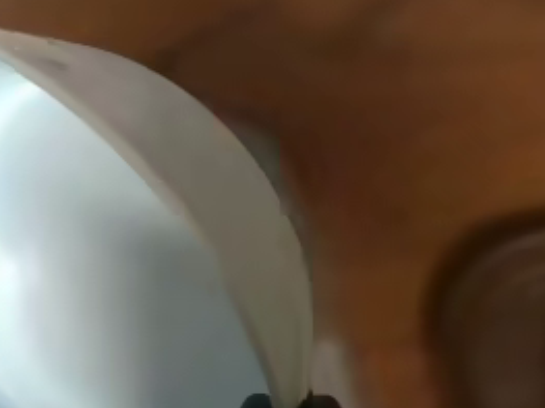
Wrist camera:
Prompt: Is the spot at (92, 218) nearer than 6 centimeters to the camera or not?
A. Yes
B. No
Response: B

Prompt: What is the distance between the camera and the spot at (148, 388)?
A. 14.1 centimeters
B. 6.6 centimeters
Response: A

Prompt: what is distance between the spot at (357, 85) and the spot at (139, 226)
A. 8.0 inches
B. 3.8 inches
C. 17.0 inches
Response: A

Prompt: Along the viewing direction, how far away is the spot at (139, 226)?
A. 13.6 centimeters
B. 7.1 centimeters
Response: A

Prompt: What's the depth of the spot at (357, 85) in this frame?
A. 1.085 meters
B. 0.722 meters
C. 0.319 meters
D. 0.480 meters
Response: C

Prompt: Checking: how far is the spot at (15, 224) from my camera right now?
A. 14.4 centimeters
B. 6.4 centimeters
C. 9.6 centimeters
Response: A

